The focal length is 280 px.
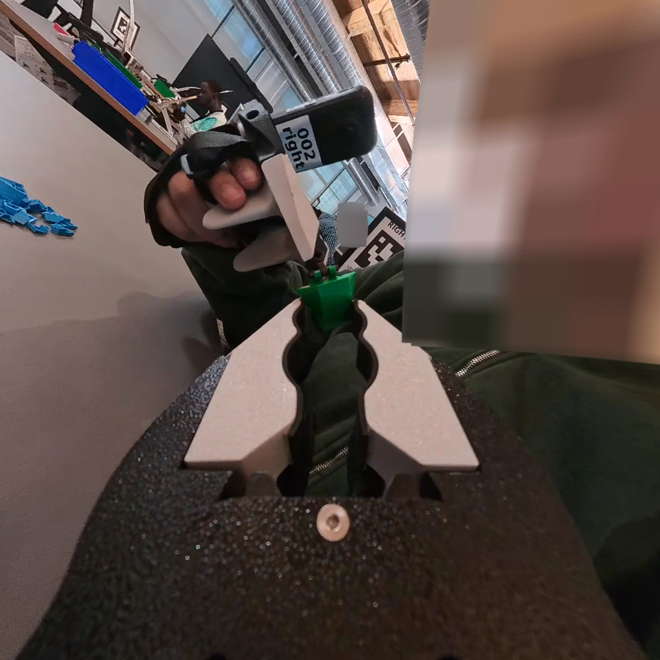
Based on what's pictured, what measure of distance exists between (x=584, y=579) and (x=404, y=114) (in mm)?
5662

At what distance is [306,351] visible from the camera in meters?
0.39

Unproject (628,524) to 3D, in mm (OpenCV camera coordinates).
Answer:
(178, 116, 165)

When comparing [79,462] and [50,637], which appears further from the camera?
[79,462]

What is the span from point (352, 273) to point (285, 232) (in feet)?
0.25

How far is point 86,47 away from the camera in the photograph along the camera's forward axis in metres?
1.25

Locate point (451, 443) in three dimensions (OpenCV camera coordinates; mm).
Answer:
(29, 28, 67)

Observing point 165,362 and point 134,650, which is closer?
point 134,650

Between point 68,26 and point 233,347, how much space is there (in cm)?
337.9

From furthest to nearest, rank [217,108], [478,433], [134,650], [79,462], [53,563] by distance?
[217,108]
[79,462]
[53,563]
[478,433]
[134,650]

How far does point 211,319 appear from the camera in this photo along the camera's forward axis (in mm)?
364

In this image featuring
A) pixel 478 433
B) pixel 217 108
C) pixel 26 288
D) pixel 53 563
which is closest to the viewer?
pixel 478 433

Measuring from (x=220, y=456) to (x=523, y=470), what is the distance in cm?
6.9

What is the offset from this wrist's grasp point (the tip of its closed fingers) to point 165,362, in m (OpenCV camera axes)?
(-0.146, 0.044, 0.092)

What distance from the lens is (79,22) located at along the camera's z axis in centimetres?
158.5

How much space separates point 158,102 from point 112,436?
228.8 cm

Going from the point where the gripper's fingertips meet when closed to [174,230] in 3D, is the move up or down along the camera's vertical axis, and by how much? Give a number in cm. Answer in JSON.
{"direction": "up", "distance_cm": 6.2}

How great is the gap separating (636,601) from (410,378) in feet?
0.68

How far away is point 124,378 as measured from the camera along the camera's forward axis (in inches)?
7.95

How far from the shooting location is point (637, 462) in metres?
0.18

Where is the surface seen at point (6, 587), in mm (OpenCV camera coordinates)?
(-118, 94, 101)

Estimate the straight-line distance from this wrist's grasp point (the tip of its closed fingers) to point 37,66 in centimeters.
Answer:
305.9

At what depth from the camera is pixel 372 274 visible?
0.41 meters

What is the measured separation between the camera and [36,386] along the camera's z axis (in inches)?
6.15

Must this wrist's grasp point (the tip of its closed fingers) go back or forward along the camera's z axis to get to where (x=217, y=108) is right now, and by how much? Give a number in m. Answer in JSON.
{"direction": "forward", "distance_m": 3.892}

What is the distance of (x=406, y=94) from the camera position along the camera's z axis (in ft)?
13.75

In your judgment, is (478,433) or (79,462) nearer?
(478,433)
